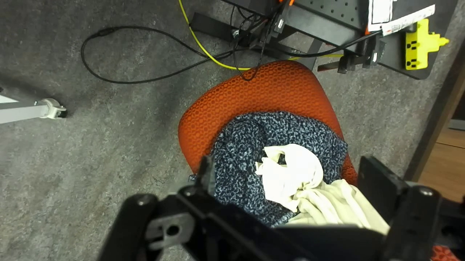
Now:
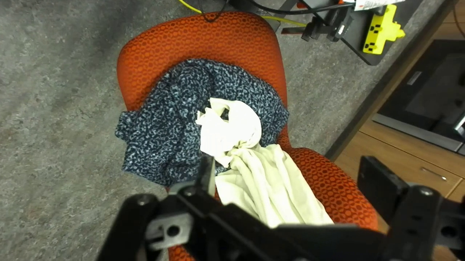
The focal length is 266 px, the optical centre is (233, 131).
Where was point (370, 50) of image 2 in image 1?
[414, 66]
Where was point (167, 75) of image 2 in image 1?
[221, 135]
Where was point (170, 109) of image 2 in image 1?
[230, 165]
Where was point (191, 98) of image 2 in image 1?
[246, 151]
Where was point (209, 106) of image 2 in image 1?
[265, 155]
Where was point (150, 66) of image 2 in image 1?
[206, 130]
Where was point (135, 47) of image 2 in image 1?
[190, 117]
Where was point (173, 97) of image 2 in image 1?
[230, 154]
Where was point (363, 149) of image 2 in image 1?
[448, 162]
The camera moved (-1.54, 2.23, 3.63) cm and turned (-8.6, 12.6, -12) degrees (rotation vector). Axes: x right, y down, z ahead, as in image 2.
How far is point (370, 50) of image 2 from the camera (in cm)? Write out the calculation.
Match in image 1: (414, 66)
Lens distortion: small
Corrected for the turn = (414, 66) rotated by (8.6, -12.6, 12) degrees = (356, 63)
Shift in x = 356 − 370 = -14 px
Pixels from centre = 356 − 233 = 123 px
Depth = (focal length × move right − pixels from centre × move ahead) ÷ shift = (266 × (-1.54) − 123 × 3.63) ÷ (-14) = (-409.64 − 446.49) ÷ (-14) = -856.13 ÷ (-14) = 61.2 cm
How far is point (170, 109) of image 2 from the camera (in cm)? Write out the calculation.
Match in image 1: (230, 165)
Lens distortion: small
Corrected for the turn = (230, 165) rotated by (8.6, -12.6, 12) degrees = (168, 118)
Shift in y = 118 − 109 = 9 px, too small to triangulate
Estimated depth ≈ 68.7 cm
